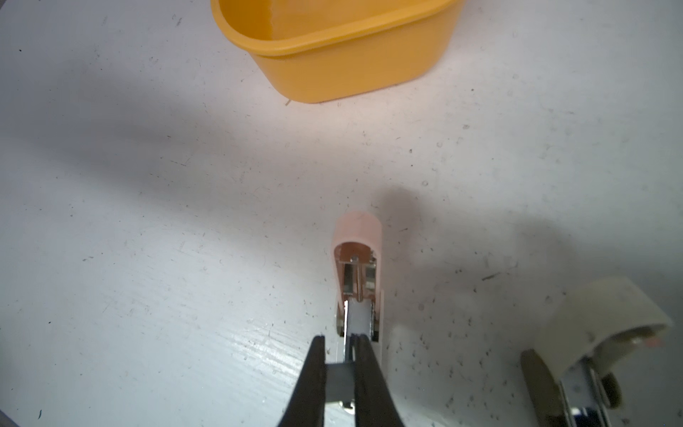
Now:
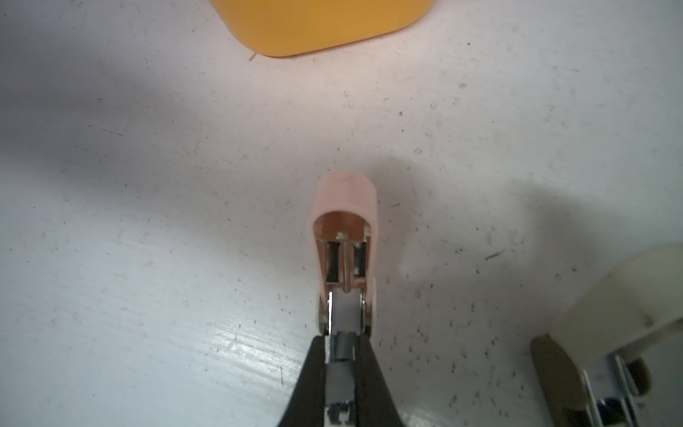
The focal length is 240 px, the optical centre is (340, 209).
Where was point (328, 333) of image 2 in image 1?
[343, 335]
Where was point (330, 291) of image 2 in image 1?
[346, 300]
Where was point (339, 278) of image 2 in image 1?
[354, 290]
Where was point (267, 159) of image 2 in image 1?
[298, 188]
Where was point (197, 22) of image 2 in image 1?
[245, 73]
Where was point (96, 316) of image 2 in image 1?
[163, 309]
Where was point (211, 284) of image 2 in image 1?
[251, 288]
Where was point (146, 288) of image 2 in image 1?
[200, 289]
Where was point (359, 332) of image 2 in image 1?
[369, 336]
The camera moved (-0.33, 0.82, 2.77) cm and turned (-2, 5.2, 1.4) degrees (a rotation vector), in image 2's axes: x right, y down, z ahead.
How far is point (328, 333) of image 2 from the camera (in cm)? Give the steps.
In image 1: (343, 335)
Lens distortion: small, but non-square pixels can throw off triangulation
Depth ≈ 10.4 cm
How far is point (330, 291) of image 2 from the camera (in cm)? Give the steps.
In image 1: (346, 300)
Lens distortion: small
Without the rotation = (346, 300) rotated by (2, -5.2, -1.4) degrees = (326, 291)
Shift in x = 326 − 330 = -4 px, too small to triangulate
Depth ≈ 10.1 cm
